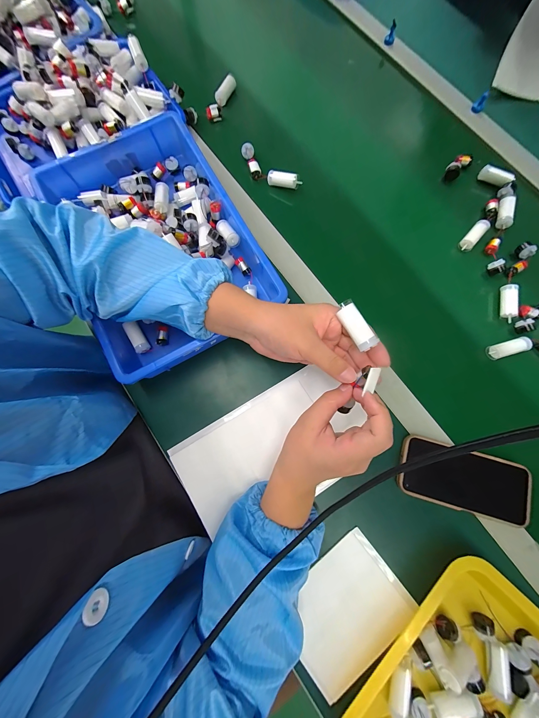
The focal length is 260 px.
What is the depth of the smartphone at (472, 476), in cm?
33.4
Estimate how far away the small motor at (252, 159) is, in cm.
44.0
